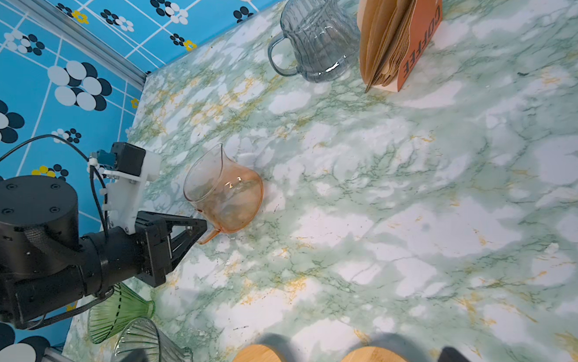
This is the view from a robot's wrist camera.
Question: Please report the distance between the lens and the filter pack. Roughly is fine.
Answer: 336 mm.

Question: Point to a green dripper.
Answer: (116, 318)

